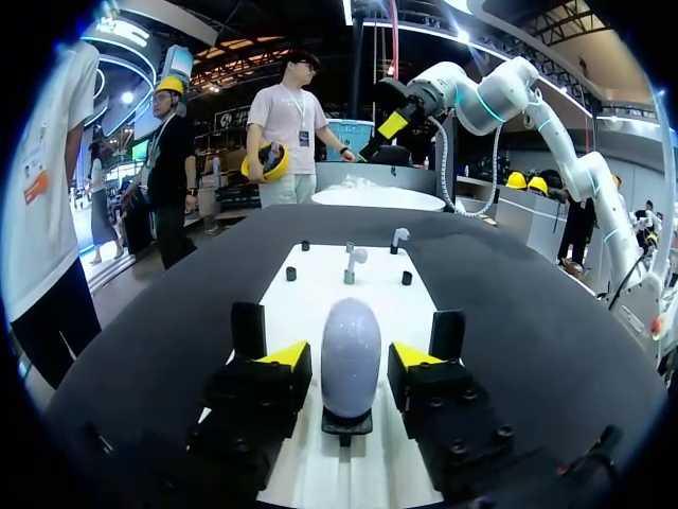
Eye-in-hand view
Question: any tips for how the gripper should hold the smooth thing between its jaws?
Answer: Gently, evenly from both sides

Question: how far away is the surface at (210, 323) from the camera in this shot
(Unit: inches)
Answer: 6.1 inches.

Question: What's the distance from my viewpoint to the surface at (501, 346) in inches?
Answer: 5.4 inches.

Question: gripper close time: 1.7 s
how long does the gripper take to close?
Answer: 1.7 s

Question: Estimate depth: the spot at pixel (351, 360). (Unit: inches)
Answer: 2.8 inches.

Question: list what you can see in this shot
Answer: Black and yellow gripper jaws, a pale lavender oval object, a white board with small pegs, a dark table, a white robot arm, people and yellow hard hats.

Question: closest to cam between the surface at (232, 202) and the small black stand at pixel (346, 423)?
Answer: The small black stand at pixel (346, 423).

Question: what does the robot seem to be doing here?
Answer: It seems to be picking up or placing a smooth pale oval object at a small black holder on a white board.

